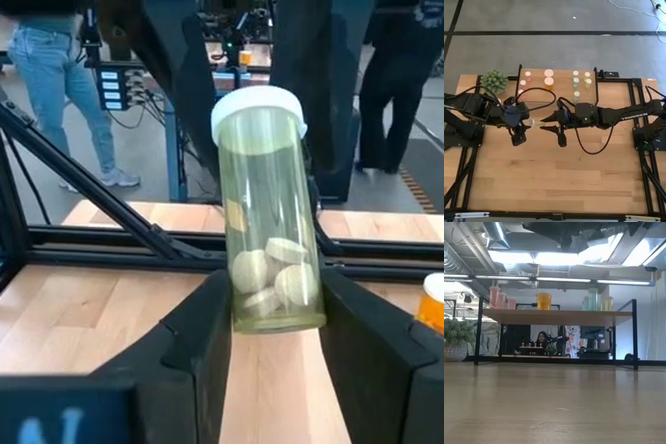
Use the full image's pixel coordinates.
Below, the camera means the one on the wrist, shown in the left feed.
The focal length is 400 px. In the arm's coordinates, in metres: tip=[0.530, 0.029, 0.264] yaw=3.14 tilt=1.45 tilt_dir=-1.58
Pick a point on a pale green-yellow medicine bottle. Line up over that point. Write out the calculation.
Pale green-yellow medicine bottle: pixel (269, 211)
Spot straight below the gripper: (282, 286)
Error right in the image: about -0.004 m
Error up in the image: about 0.001 m
Image right, in the arm's axes = (cos(yaw), sin(yaw)) = (cos(3.14), sin(3.14)) = (-1.000, 0.002)
Image up, in the arm's axes = (-sin(yaw), cos(yaw)) = (-0.002, -1.000)
Move = error right * image right + error up * image up = -0.004 * (-1.000, 0.002) + 0.001 * (-0.002, -1.000) = (0.004, -0.001) m
Goal = tip + move = (0.530, 0.029) + (0.004, -0.001) = (0.534, 0.028) m
Distance to move = sqrt(0.004^2 + (-0.001)^2) = 0.004 m
Lined up before moving (within 0.02 m)? 0.004 < 0.02, so yes
